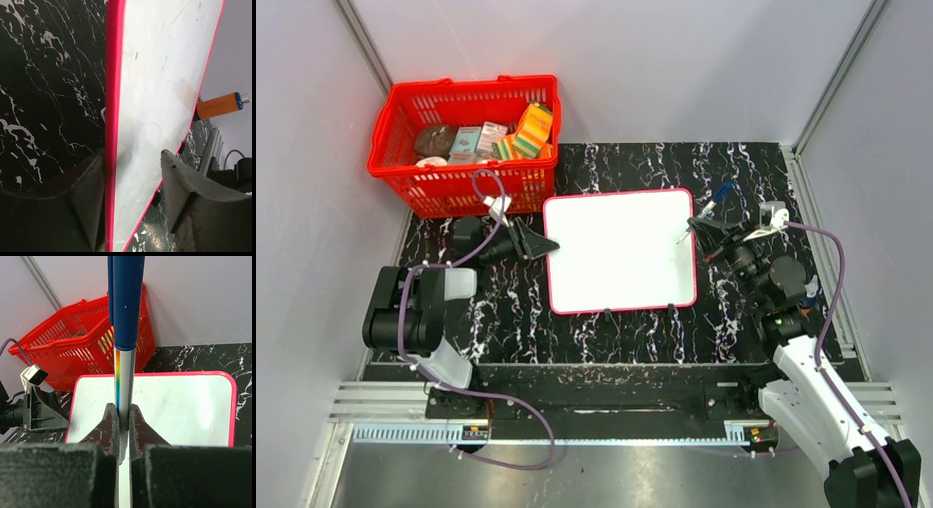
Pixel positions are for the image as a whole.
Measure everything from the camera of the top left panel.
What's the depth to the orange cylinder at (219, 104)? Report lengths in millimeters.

599 mm

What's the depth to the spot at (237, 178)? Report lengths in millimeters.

547 mm

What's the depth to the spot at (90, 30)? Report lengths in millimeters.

330 mm

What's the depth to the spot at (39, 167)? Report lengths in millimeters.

209 mm

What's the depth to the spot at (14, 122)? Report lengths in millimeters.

201 mm

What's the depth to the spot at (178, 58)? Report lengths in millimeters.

185 mm

